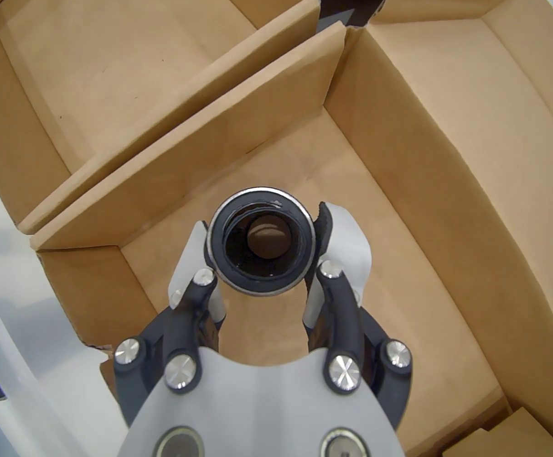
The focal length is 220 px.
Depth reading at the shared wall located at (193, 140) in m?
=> 0.119 m
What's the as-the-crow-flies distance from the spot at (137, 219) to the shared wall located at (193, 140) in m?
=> 0.082 m
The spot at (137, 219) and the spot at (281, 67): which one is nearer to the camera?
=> The spot at (281, 67)
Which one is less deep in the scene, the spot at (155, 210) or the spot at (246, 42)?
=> The spot at (246, 42)
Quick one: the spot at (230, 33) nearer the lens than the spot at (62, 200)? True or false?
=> False
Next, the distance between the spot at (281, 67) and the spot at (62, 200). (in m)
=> 0.139 m
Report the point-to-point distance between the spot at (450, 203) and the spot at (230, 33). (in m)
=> 0.212 m
